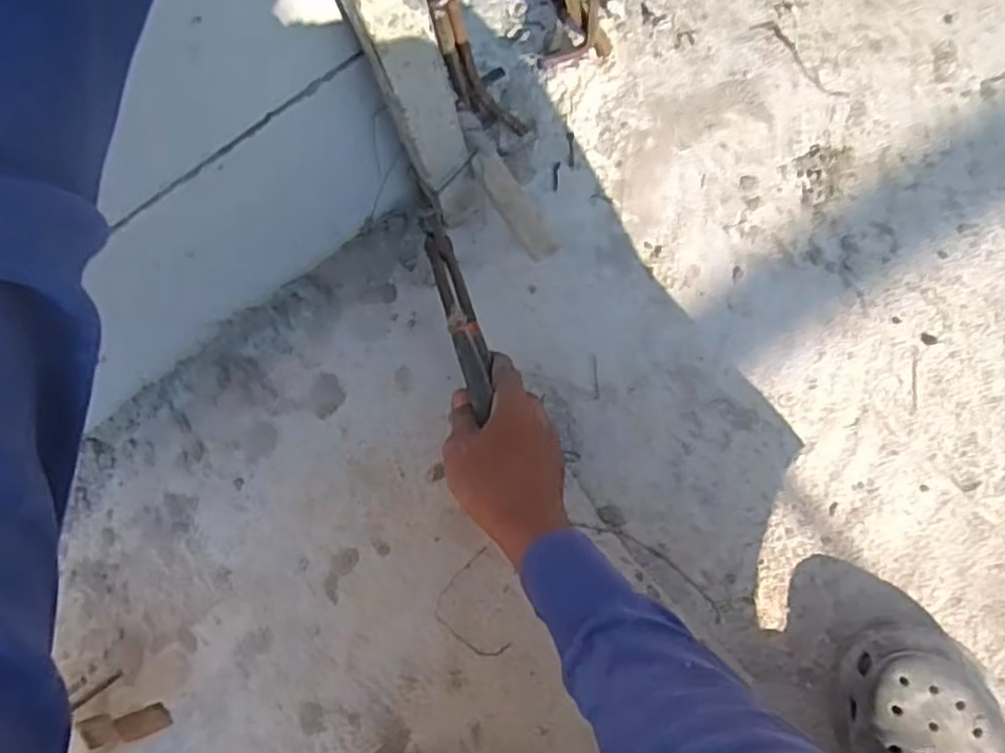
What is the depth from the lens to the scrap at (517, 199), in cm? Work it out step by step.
Edge pixels: (479, 153), (551, 254)
Actual size across the view ≈ 8.9 cm
Apparent size = √((551 − 479)² + (254 − 153)²) = 124 px
Focal length ≈ 770 px
Depth = focal length × actual size / apparent size = 770 × 8.9 / 124 = 55.3 cm
